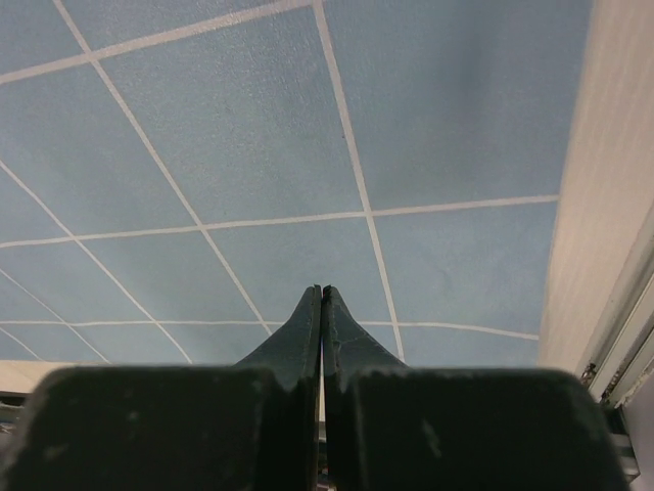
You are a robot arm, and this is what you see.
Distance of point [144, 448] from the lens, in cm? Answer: 3.0 cm
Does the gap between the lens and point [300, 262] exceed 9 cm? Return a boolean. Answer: true
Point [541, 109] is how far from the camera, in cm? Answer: 12.9 cm
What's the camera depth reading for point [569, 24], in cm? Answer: 11.1 cm
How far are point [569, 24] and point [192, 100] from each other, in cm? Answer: 12.3 cm
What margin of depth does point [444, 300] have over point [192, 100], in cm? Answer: 6.0 cm
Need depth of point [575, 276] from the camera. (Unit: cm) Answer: 18.1 cm
